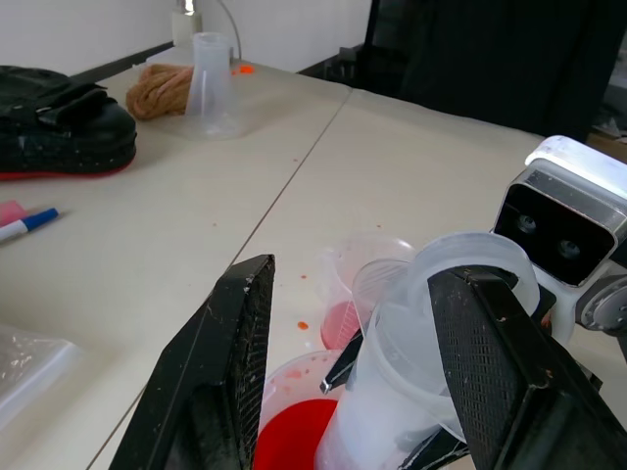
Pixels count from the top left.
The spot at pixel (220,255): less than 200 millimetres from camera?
Nope.
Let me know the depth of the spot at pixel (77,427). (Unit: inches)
Approx. 9.8 inches.
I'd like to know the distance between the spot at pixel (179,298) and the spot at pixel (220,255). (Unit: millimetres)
Approx. 64 millimetres.
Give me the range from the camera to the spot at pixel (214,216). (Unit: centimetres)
Approx. 42.6 centimetres.
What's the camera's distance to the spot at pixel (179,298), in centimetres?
Approx. 33.8 centimetres.
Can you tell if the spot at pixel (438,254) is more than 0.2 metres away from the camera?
Nope.
